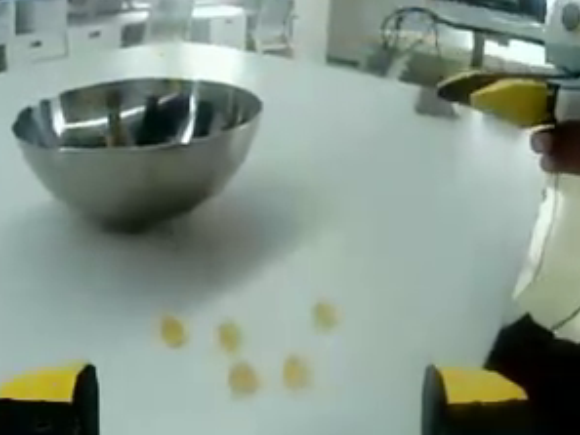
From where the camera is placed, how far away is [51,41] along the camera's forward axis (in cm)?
198.4

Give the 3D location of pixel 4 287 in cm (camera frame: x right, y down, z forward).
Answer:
(-19.0, 5.3, 22.8)

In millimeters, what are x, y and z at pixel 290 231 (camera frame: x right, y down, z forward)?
(0, 11, 323)

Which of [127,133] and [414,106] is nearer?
[127,133]

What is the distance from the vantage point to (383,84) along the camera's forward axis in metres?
0.831

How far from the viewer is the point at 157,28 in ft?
7.911

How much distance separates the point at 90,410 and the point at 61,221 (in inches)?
9.97

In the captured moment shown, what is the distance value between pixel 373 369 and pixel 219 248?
0.143 meters

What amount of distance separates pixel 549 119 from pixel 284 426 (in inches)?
9.45

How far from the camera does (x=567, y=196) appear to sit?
2.160 m

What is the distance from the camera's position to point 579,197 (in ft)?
7.038

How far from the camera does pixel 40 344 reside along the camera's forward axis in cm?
19.6

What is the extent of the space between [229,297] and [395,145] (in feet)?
1.115

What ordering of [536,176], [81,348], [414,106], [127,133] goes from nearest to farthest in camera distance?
[81,348]
[127,133]
[536,176]
[414,106]

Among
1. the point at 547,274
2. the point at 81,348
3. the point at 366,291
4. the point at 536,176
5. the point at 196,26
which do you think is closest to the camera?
the point at 81,348

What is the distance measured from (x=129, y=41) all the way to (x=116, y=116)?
242.5 centimetres

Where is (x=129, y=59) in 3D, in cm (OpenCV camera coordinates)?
(-42.6, -41.6, 98.5)

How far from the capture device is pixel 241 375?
20.1 cm

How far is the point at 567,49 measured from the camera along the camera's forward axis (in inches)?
9.93

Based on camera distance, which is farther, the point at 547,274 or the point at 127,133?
the point at 547,274

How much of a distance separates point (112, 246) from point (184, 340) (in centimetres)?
10.9

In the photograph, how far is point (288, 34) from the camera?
11.195 ft

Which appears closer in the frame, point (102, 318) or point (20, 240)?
point (102, 318)
